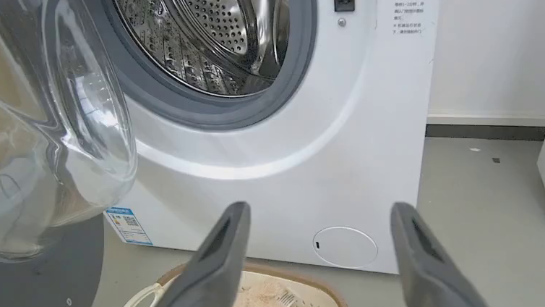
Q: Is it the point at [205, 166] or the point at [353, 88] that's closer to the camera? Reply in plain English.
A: The point at [353, 88].
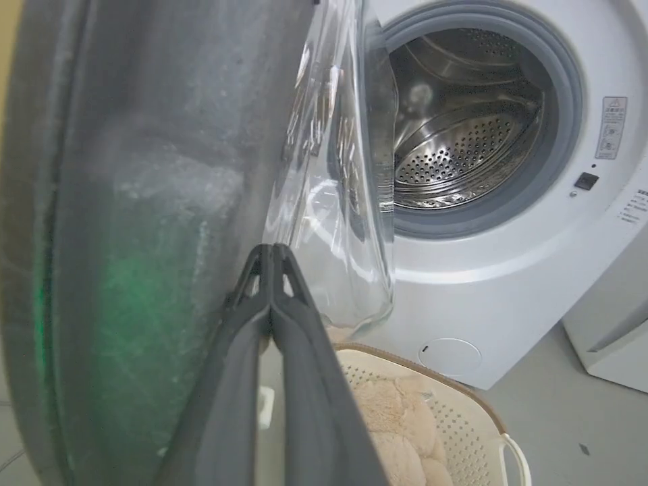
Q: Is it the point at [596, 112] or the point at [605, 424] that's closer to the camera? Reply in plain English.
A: The point at [596, 112].
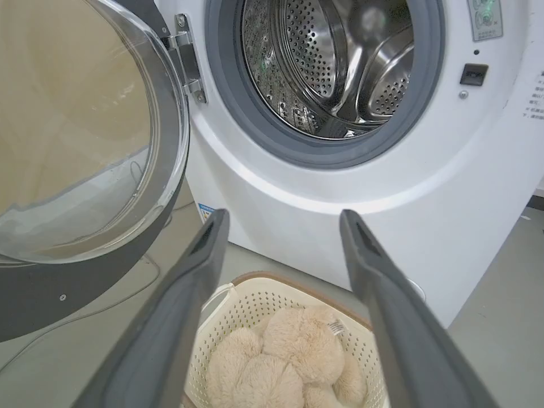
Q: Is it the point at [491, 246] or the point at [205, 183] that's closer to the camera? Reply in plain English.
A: The point at [491, 246].
